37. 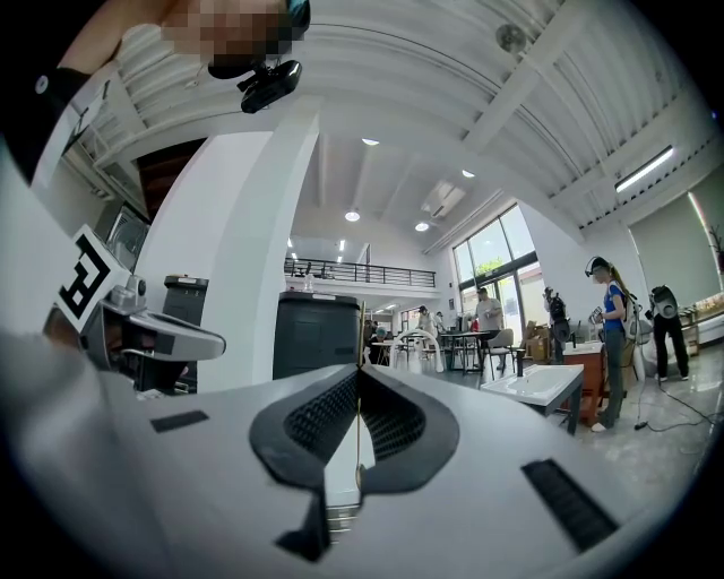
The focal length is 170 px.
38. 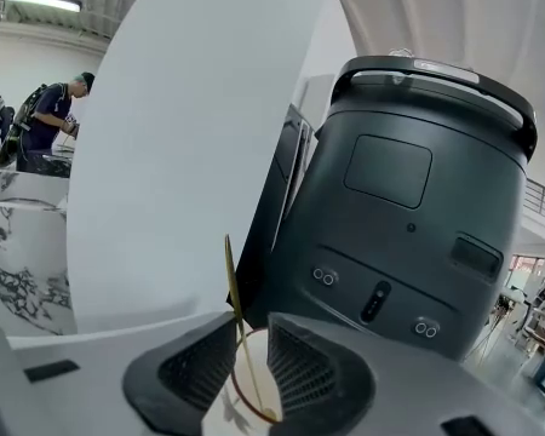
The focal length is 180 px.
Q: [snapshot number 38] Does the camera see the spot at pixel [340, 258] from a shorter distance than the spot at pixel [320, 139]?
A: Yes
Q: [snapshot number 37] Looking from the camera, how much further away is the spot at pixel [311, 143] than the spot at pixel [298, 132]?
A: 0.19 m
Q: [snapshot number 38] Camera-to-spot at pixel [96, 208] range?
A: 0.13 m
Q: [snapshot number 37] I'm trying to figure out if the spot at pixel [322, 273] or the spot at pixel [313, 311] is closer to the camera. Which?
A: The spot at pixel [313, 311]
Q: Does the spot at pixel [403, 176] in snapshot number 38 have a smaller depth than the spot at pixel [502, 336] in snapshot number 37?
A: Yes
